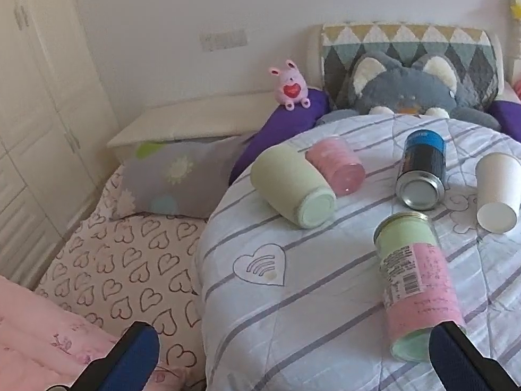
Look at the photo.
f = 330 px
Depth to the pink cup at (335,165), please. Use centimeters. Around 42.1 cm.
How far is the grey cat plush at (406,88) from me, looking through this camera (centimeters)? The depth is 94.6 cm.
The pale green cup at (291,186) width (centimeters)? Roughly 7.3 cm.
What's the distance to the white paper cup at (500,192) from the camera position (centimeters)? The white paper cup at (500,192) sits about 32.5 cm away.
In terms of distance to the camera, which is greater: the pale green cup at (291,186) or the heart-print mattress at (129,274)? The heart-print mattress is the farther one.
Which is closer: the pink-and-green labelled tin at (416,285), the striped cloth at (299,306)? The pink-and-green labelled tin is closer to the camera.
